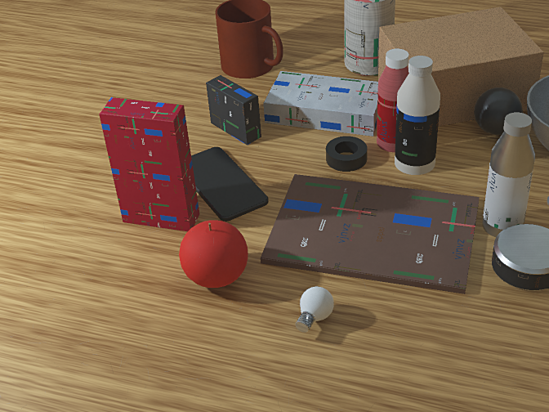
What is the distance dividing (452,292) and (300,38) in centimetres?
63.2

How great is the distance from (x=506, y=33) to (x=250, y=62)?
392 millimetres

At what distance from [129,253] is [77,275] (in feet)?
0.227

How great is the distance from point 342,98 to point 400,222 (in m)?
0.255

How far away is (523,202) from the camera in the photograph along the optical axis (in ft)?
3.449

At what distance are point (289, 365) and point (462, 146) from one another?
45.5 centimetres

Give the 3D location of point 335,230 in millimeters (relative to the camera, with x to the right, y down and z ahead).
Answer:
(76, 31, 1098)

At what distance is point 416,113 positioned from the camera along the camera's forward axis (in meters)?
1.126

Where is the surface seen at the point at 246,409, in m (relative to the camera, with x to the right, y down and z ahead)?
(-0.029, 0.211, 0.908)

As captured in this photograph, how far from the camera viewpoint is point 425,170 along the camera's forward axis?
1.187 meters

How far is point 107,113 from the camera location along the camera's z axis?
1.036 meters

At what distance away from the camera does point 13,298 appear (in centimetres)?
105.1

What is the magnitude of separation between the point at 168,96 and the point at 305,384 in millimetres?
607

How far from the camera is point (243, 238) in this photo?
1.030 meters

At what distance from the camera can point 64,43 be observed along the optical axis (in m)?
1.522

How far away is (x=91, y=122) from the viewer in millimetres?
1331

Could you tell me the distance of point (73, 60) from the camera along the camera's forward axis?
1475mm

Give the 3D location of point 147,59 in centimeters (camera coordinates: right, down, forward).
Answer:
(-21.2, -24.4, 146.6)
